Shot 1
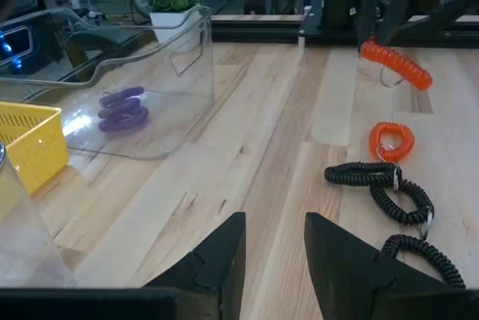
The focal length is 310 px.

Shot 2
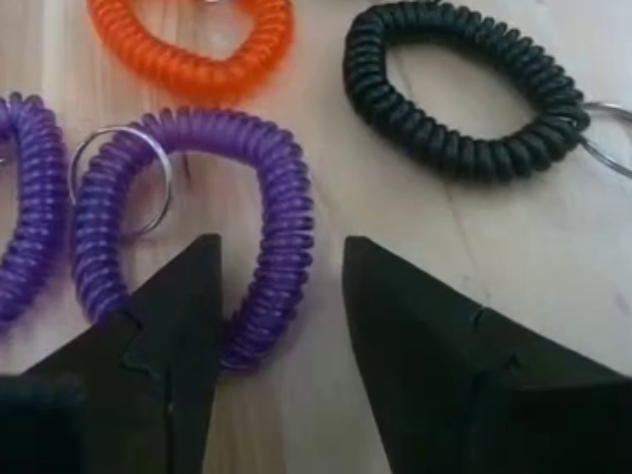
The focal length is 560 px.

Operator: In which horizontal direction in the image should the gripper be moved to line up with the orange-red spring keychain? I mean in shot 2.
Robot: left
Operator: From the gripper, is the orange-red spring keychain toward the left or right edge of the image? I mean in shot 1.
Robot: right
